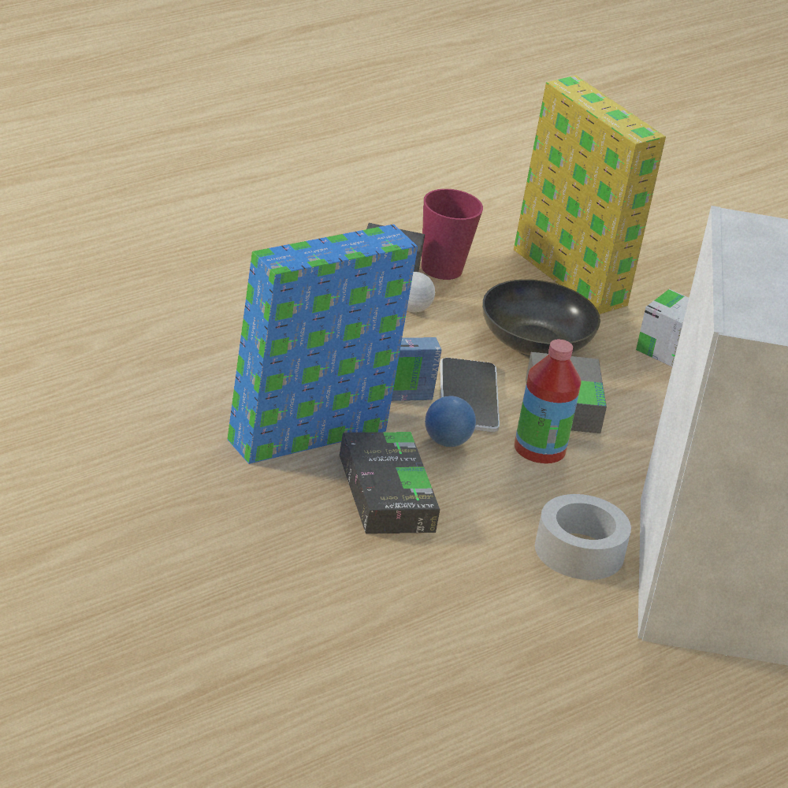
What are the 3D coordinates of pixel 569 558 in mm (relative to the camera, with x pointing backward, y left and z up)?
(-3309, -216, -203)

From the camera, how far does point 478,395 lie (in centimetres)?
361.6

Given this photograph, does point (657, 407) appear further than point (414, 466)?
Yes

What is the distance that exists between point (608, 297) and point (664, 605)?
0.749 m

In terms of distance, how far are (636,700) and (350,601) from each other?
362 millimetres

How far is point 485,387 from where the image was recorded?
3637mm

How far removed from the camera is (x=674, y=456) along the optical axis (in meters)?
3.181

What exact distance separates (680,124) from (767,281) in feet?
4.323

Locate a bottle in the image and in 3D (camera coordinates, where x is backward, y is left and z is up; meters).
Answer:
[548,406], at (-3.470, -0.200, -0.016)

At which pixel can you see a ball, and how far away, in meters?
(421,292), 3.749 meters

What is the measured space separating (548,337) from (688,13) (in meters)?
1.181

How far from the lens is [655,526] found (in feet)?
10.686

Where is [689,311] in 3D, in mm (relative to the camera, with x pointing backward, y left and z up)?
(-3286, -361, 101)

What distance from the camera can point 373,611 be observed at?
321.0 centimetres

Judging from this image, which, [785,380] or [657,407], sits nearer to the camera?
[785,380]

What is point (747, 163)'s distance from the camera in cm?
430.6

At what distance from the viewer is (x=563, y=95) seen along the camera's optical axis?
379.2cm

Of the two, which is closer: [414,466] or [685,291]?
[414,466]

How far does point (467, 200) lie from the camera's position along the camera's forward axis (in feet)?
12.696
